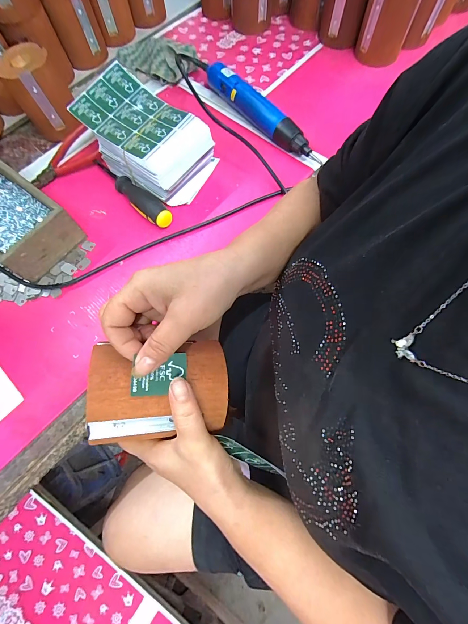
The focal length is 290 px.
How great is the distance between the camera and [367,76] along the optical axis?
519mm

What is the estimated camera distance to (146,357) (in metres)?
0.20

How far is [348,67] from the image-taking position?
1.734 ft

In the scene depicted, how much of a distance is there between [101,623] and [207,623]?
0.46m

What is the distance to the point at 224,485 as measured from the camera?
0.21m

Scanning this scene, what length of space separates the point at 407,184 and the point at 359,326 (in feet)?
0.28

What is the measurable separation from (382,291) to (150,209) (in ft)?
1.12

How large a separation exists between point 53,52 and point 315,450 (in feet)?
2.31

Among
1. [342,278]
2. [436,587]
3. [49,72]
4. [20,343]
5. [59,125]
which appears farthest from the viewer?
[59,125]

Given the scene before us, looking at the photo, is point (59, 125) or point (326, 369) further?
point (59, 125)

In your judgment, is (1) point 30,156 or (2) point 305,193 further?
(1) point 30,156

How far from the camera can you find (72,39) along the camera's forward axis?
0.50 meters

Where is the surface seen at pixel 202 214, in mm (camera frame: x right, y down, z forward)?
(-47, -147, 432)

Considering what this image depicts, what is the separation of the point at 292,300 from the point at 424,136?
0.414 feet

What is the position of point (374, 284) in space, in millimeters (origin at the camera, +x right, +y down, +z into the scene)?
(80, -16, 164)

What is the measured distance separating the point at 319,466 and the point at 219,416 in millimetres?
82

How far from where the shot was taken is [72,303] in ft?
1.28

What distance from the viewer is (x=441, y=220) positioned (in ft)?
0.45

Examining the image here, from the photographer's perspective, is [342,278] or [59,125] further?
[59,125]

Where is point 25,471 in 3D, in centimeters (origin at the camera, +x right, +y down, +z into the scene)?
(-23.6, 18.1, 32.5)

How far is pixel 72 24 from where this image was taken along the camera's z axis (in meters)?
0.48

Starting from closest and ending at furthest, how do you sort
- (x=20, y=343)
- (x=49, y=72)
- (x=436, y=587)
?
(x=436, y=587) < (x=20, y=343) < (x=49, y=72)

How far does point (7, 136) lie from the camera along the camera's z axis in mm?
502
